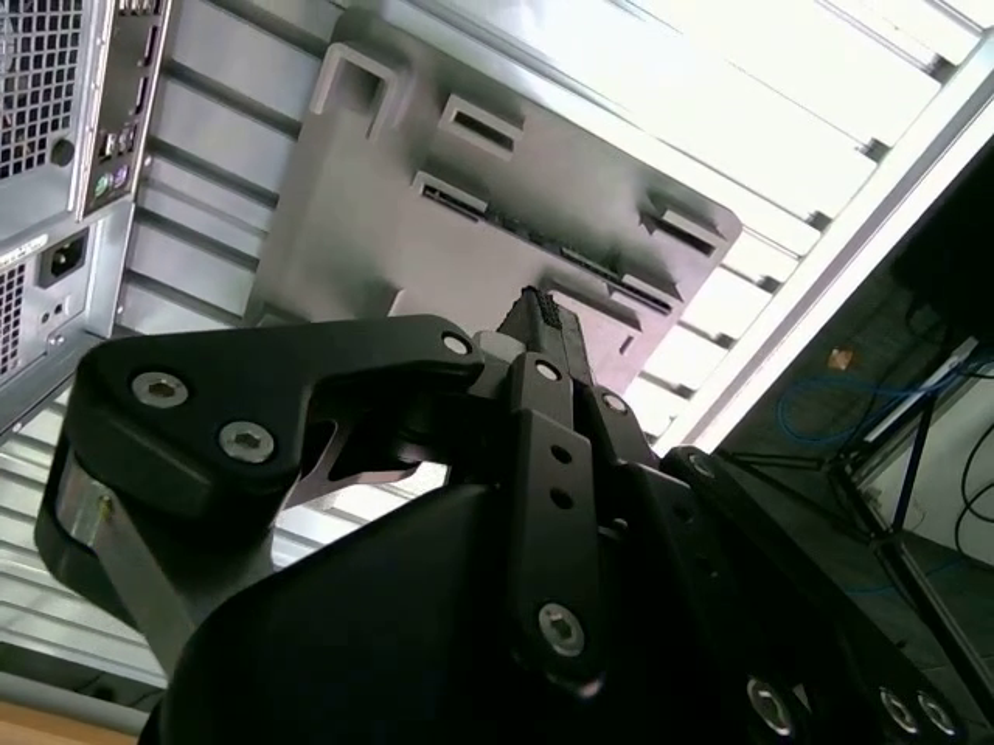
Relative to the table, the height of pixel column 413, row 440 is 22.2 cm.
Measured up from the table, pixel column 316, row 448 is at 23.5 cm.
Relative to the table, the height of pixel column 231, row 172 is 0.0 cm.
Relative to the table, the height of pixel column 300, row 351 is 22.9 cm.
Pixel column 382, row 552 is 26.1 cm above the table.
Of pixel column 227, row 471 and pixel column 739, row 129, pixel column 739, row 129 is lower.
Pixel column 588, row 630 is 26.8 cm above the table.
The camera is 31.1 cm above the table.
